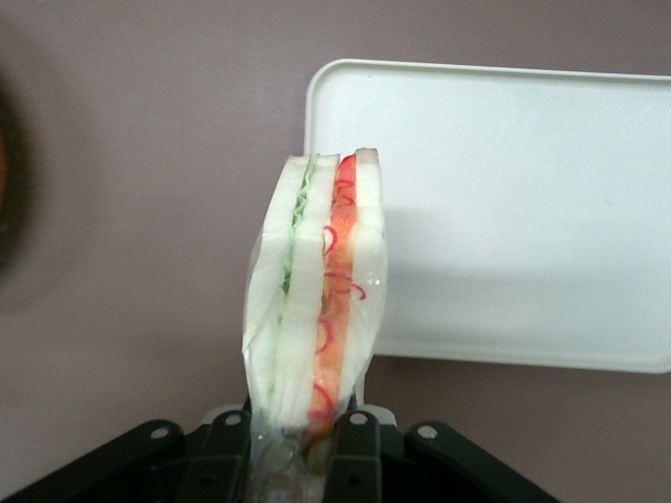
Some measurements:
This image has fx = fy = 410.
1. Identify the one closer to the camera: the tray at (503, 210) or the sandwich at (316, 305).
sandwich
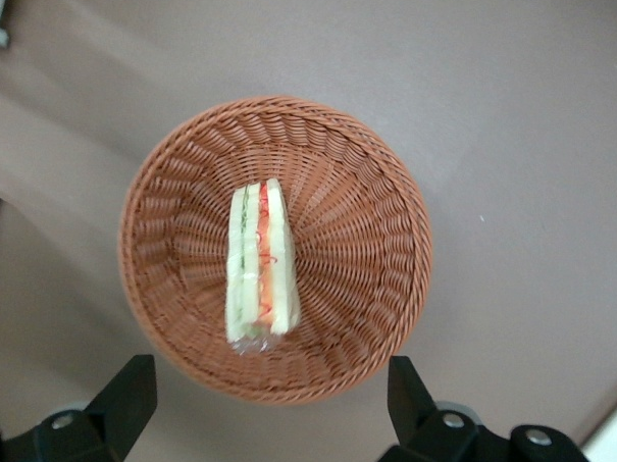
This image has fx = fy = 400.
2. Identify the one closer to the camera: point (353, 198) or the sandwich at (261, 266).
sandwich at (261, 266)
